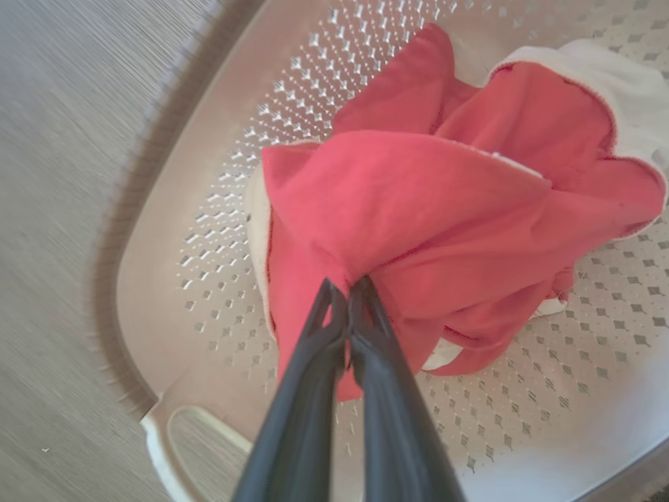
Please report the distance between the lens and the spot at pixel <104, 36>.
Depth: 27.4 cm.
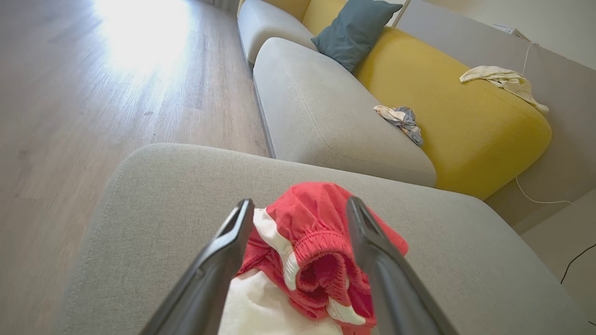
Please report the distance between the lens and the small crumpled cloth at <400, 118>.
Depth: 90.7 cm.
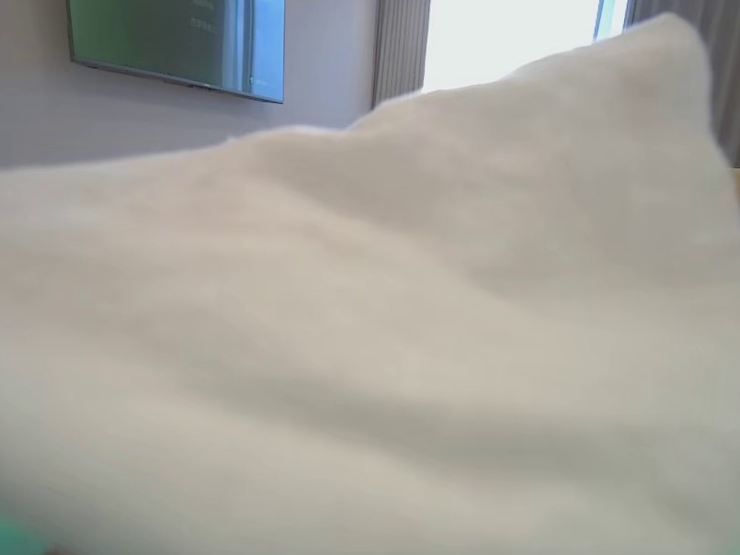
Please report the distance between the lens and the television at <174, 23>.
Depth: 165.9 cm.
